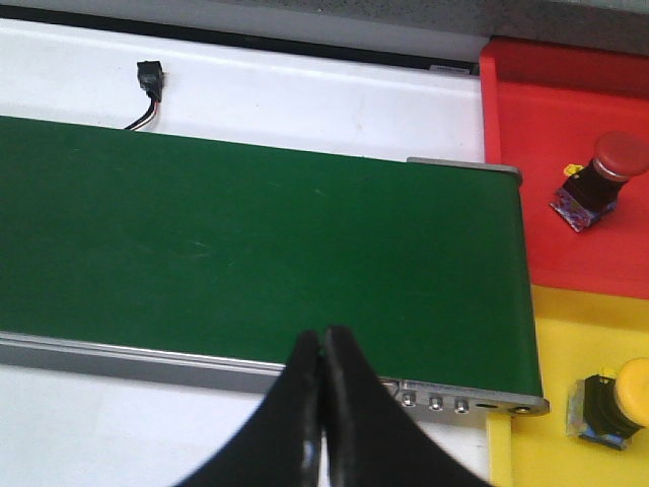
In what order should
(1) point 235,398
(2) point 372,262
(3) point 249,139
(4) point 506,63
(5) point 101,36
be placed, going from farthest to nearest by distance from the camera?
(5) point 101,36 > (4) point 506,63 > (3) point 249,139 > (1) point 235,398 > (2) point 372,262

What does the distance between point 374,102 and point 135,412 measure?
0.323 metres

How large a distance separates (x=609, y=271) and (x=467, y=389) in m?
0.190

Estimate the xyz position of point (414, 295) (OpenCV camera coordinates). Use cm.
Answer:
(5.5, 3.8, 29.3)

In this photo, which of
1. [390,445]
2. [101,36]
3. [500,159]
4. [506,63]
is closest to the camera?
[390,445]

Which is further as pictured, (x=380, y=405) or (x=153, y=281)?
(x=153, y=281)

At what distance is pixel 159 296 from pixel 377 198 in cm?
14.8

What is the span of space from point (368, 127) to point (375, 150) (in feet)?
0.090

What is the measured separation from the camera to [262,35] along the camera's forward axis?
496mm

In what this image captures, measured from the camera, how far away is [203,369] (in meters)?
0.281

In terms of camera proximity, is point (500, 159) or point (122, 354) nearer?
point (122, 354)

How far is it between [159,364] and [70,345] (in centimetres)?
4.8

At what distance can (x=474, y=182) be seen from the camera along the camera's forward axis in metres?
0.335

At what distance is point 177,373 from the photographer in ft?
0.976

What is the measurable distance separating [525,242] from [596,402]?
0.333 feet

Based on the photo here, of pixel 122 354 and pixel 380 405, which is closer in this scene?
pixel 380 405

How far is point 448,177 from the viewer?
337mm

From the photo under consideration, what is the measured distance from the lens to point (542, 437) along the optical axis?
320 millimetres

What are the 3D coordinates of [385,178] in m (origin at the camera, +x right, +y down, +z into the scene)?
(0.043, -0.036, 0.335)

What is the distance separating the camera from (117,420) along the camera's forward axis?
316 mm

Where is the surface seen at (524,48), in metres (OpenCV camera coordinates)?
(0.181, -0.163, 0.449)

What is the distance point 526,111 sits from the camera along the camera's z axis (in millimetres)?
466

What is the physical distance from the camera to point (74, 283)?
28.8cm
